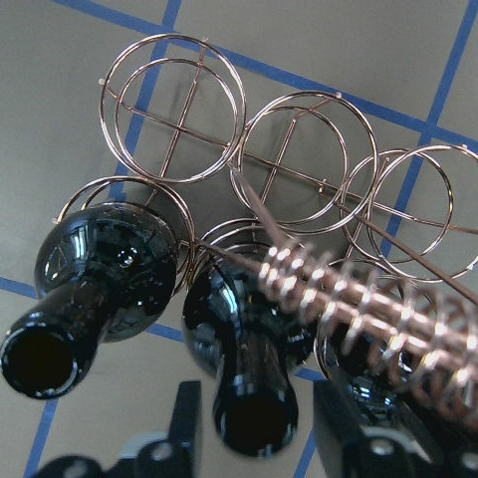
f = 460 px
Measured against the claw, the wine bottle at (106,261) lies left.
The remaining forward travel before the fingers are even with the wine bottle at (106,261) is 2 inches.
